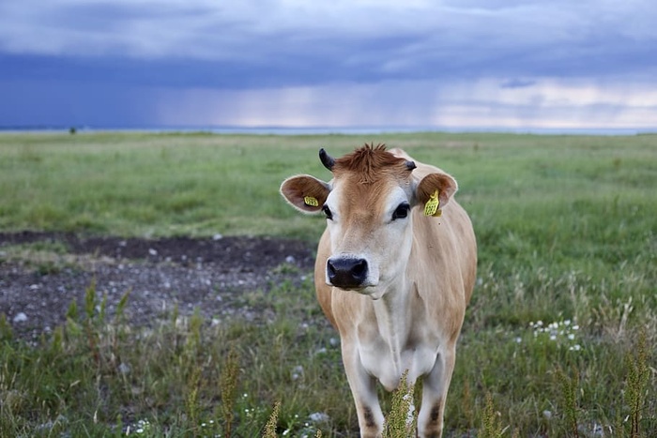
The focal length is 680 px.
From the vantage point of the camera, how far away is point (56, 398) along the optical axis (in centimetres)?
525

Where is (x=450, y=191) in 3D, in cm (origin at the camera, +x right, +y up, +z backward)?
(73, 16, -407)

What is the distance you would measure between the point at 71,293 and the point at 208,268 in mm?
1934

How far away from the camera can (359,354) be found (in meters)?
4.43

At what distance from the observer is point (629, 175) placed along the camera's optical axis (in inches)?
687

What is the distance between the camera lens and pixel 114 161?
24.1 metres

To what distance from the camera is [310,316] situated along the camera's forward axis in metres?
7.28

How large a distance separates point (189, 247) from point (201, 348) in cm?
465

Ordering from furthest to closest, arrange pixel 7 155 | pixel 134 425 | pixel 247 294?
pixel 7 155 → pixel 247 294 → pixel 134 425

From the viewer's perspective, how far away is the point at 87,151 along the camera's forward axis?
30.2 m

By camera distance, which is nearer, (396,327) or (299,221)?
(396,327)

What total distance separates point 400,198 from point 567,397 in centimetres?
137

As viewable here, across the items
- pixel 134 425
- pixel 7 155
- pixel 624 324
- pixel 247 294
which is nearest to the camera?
pixel 134 425

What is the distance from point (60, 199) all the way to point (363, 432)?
37.3ft

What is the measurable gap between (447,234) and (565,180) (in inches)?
516

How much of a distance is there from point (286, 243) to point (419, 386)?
5779mm

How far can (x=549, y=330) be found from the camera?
240 inches

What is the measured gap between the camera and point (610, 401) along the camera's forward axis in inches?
201

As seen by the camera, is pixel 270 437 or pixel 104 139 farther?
pixel 104 139

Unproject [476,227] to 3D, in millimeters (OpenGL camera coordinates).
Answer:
(2225, -127, -10258)

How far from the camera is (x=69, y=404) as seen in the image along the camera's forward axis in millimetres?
5039

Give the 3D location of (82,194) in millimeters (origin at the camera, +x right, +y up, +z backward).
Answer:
(-5330, 528, -14742)

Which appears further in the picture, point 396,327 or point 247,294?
point 247,294
